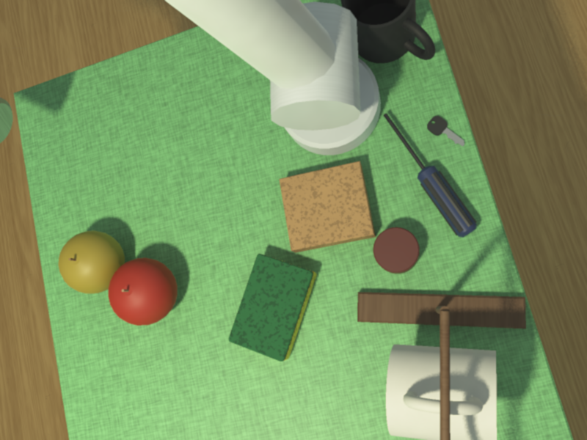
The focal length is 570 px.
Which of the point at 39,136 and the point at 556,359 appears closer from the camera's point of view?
the point at 39,136

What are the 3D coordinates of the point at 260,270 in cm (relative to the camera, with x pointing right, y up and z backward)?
(-3.4, -5.3, -59.3)

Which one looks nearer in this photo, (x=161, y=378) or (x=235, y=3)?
(x=235, y=3)

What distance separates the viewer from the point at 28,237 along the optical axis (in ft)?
4.93

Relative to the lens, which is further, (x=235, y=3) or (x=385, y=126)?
(x=385, y=126)

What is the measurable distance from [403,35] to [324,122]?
5.15 inches

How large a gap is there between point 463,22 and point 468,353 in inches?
41.82

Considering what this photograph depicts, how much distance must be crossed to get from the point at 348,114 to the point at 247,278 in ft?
0.70

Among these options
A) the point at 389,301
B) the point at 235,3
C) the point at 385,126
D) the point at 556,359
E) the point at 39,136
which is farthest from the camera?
the point at 556,359

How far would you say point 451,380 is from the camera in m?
0.45

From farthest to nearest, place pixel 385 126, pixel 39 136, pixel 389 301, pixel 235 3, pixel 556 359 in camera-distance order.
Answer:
pixel 556 359, pixel 39 136, pixel 385 126, pixel 389 301, pixel 235 3

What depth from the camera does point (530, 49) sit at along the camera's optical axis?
1.29 metres

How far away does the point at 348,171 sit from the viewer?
0.59 metres

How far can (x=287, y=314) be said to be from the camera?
58.1 cm

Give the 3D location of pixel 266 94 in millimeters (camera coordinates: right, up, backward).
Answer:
(-30, 141, -648)

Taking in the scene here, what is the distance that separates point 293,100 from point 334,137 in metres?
0.11

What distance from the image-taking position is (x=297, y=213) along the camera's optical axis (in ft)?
1.95

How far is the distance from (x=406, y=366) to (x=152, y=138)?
0.39 m

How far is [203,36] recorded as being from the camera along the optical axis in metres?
0.68

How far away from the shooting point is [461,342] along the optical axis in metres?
0.56

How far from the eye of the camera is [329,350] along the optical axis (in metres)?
0.59

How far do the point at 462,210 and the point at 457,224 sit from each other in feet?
0.05

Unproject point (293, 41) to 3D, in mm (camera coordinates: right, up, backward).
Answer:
(0, 132, -426)
